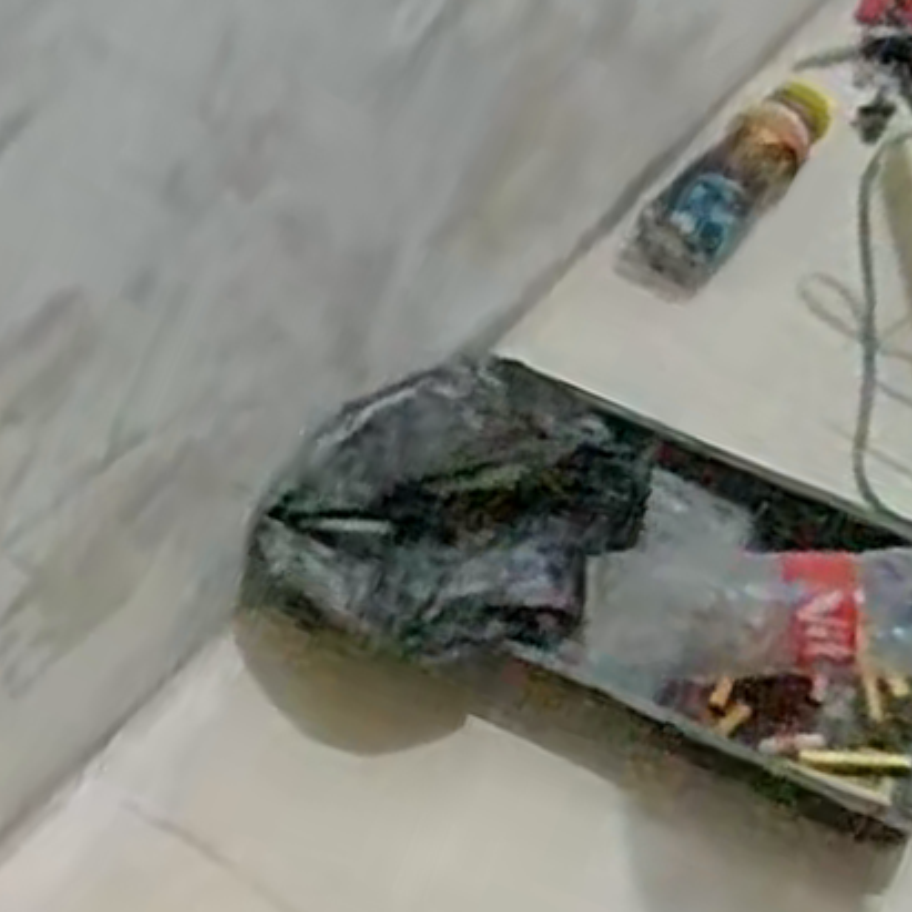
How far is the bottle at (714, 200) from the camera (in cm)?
96.4
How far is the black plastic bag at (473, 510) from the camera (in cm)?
79.6
